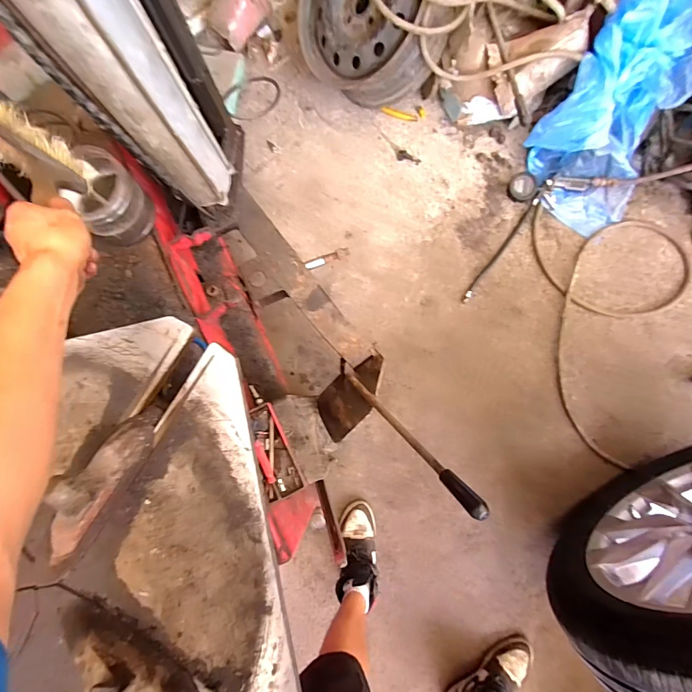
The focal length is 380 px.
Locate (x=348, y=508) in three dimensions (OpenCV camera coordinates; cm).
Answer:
(0.6, 46.0, 103.0)

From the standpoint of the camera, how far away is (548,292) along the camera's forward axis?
1111 mm

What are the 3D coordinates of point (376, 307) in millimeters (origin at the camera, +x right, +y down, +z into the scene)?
(90, -110, 1129)

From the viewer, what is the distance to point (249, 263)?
0.817 m

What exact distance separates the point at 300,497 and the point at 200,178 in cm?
60.6

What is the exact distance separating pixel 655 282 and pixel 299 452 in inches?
45.04

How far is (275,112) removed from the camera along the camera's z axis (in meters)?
1.229

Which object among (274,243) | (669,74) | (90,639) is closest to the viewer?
(90,639)

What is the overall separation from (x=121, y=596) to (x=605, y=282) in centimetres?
130.1

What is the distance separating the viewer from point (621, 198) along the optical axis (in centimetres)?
110.7

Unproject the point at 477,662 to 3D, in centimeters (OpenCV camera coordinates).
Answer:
(34.2, 82.5, 93.8)

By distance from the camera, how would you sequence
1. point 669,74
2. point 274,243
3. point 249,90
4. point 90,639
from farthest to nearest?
point 249,90
point 669,74
point 274,243
point 90,639

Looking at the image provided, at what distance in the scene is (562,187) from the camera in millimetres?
1124

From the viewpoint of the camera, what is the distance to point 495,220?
45.59 inches

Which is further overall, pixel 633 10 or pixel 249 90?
pixel 249 90

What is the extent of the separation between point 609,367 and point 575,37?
82.7 cm

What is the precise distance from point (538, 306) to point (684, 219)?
45.1 centimetres

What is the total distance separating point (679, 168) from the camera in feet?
3.496

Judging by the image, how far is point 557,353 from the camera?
1090 millimetres

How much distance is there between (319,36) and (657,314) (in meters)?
1.226

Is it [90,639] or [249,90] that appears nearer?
[90,639]

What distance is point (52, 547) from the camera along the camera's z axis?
38.0 centimetres
